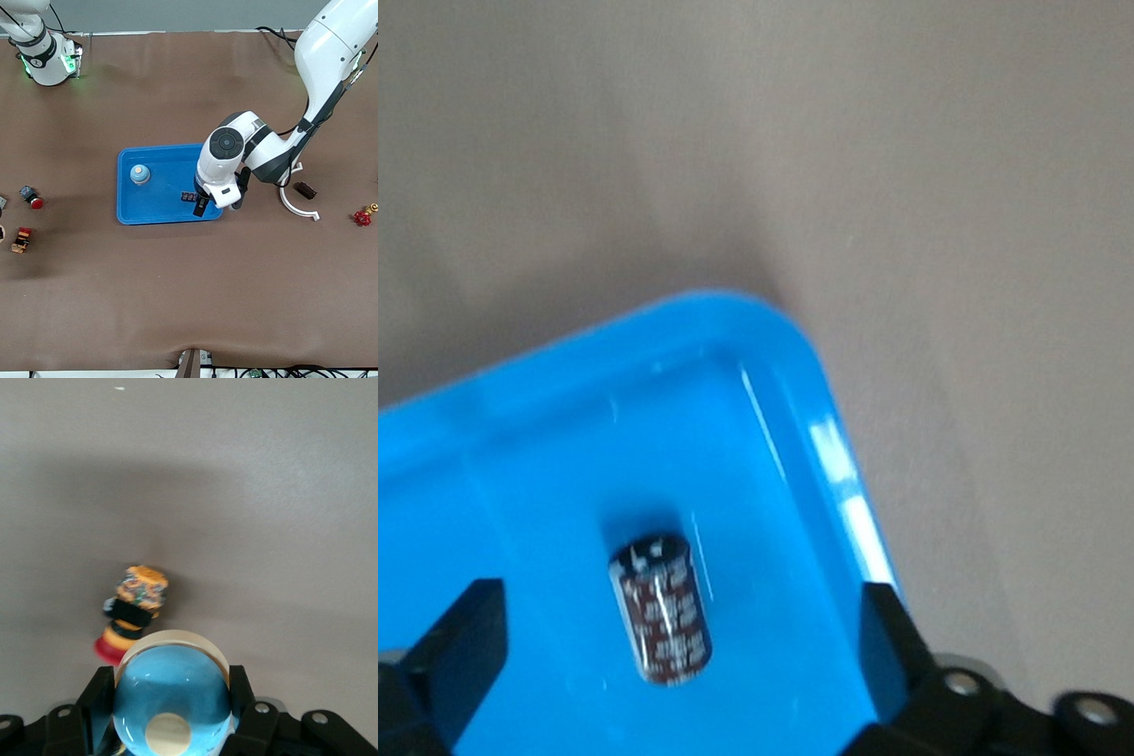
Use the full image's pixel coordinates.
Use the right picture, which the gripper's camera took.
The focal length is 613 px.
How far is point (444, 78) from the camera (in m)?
0.191
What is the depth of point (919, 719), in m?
0.093
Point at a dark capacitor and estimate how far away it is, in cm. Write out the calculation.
Location: (662, 613)
Edge pixels: (642, 535), (684, 682)
Span in pixels = sqrt((684 - 642)^2 + (682 - 535)^2) = 153 px
Actual span ≈ 5.3 cm
Distance = focal length * actual span / span in pixels = 613 * 5.3 / 153 = 21.2 cm
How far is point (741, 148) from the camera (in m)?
0.198
